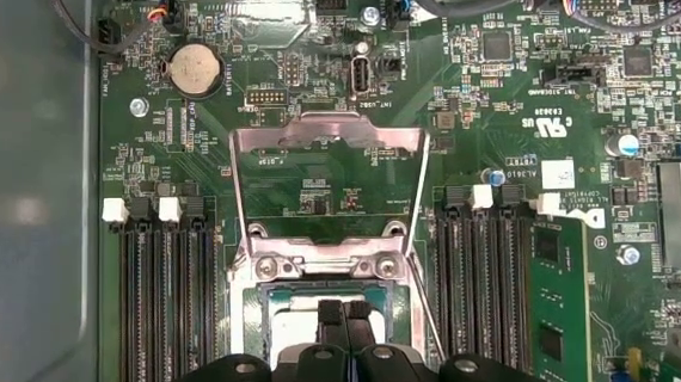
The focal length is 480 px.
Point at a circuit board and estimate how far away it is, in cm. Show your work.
Location: (528, 100)
Edges: (102, 201), (660, 208)
Span in the image = sqrt((660 - 102)**2 + (208 - 201)**2) = 558 px
Actual span ~ 21.7 cm
Distance from the camera = focal length * actual span / span in the image = 480 * 21.7 / 558 = 18.7 cm
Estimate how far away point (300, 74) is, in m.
0.19
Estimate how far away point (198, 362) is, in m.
0.18
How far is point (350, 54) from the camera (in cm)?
19.3
